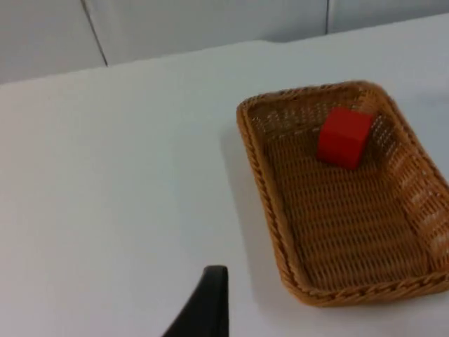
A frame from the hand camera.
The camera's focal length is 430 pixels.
Give your best guess for how wide the cube is. In cm, please. Number only.
5.0

Using depth, how far is the cube near (345, 130) from the basket near (359, 235) in cm? Number only.
11.9

Camera distance of the basket in cm? Number only.
44.9

Please report the distance between the lens and the cube. In cm, please. Number only.
48.6

